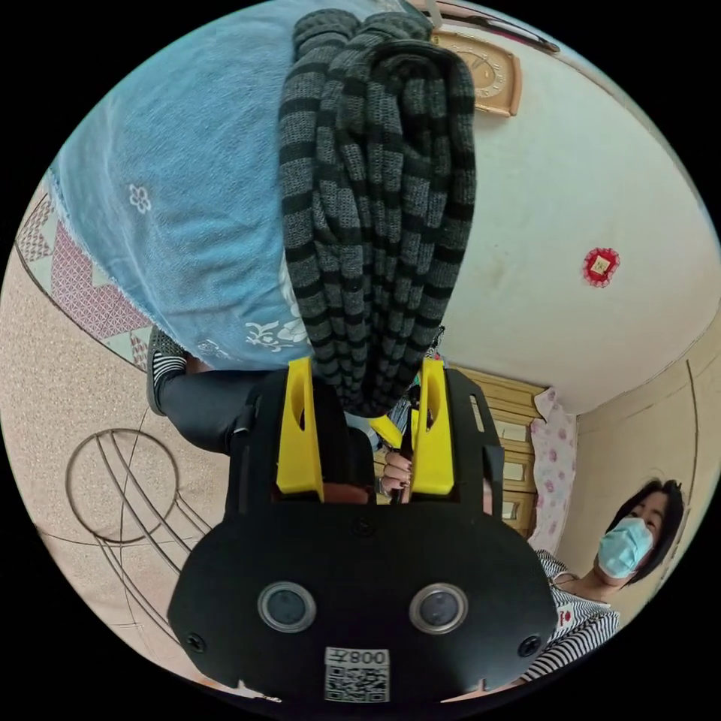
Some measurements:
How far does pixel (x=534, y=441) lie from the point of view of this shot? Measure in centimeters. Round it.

around 183 cm

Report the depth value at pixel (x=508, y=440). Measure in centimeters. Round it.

around 197 cm

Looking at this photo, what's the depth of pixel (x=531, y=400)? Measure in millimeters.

around 2067 mm

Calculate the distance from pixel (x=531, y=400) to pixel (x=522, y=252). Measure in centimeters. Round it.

around 187 cm

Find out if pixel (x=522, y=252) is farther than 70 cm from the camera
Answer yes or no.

yes

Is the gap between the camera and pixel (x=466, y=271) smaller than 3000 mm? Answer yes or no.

yes

